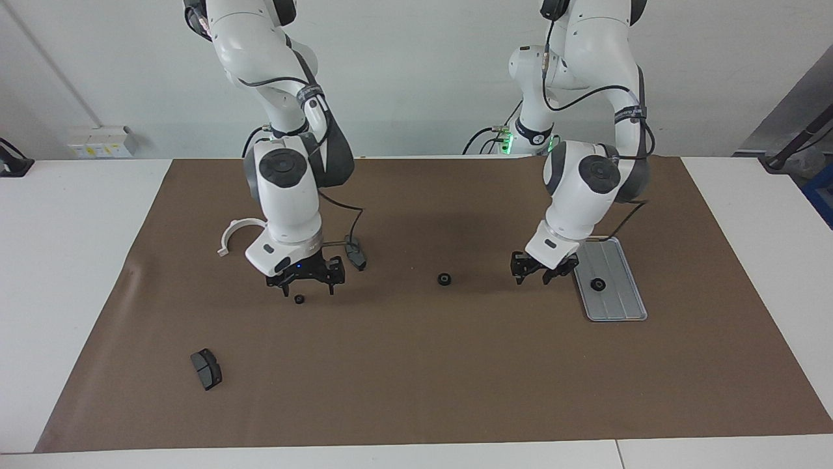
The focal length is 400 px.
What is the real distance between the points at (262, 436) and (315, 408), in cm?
10.8
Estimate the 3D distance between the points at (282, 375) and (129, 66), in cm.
152.9
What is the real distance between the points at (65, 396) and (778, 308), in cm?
161.1
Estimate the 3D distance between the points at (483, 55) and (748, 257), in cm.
117.1
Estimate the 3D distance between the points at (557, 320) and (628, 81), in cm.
52.7
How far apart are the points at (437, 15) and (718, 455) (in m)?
1.556
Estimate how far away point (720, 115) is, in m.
1.969
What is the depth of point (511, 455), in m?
0.772
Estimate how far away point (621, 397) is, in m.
0.837
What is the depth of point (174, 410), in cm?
80.7
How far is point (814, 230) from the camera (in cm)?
112.2
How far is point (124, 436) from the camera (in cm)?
77.5
